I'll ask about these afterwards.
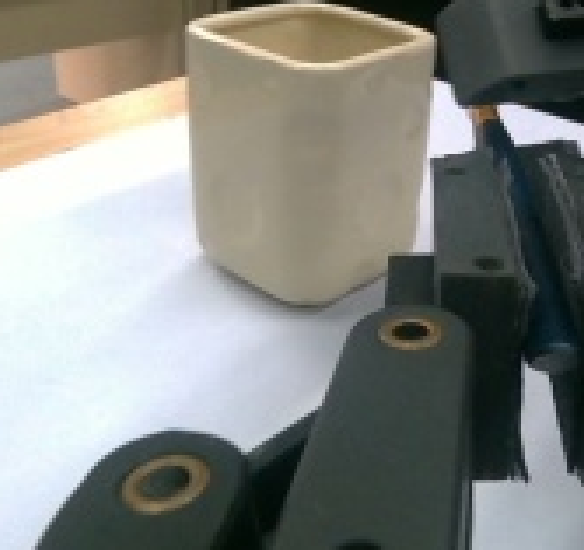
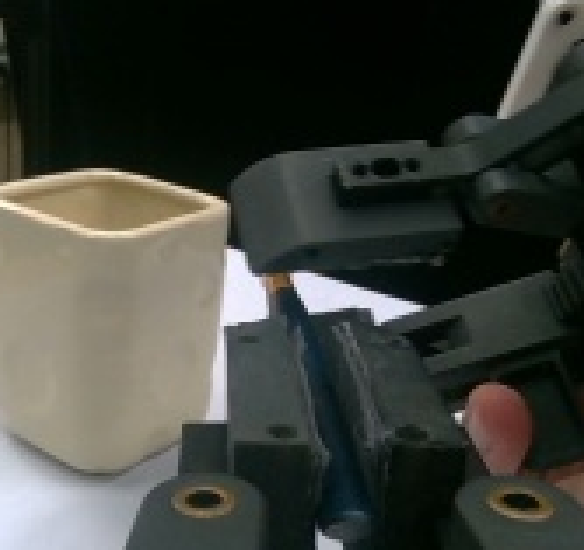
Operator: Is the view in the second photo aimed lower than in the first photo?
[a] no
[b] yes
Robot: [a] no
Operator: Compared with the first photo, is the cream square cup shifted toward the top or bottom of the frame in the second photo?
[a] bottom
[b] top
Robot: [a] bottom
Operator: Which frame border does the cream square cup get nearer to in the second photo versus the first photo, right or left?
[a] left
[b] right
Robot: [a] left
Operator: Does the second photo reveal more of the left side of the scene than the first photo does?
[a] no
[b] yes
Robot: [a] no
